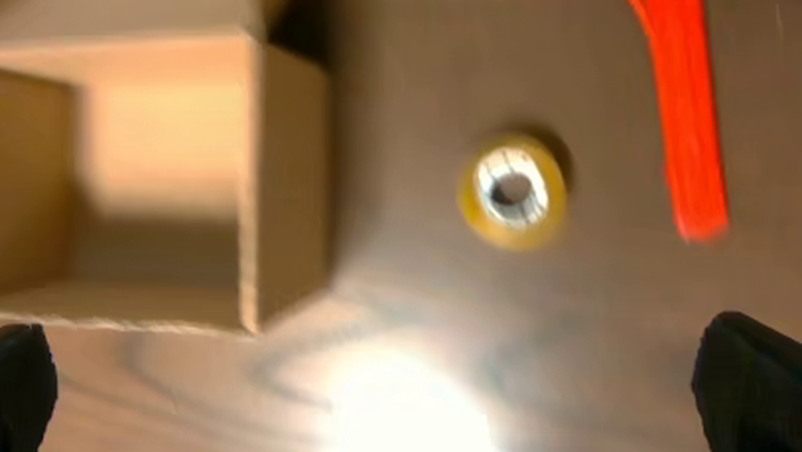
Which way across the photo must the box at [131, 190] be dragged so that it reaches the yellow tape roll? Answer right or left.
right

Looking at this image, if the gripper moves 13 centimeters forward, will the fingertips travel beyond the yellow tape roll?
no

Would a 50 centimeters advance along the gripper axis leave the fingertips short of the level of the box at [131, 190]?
no

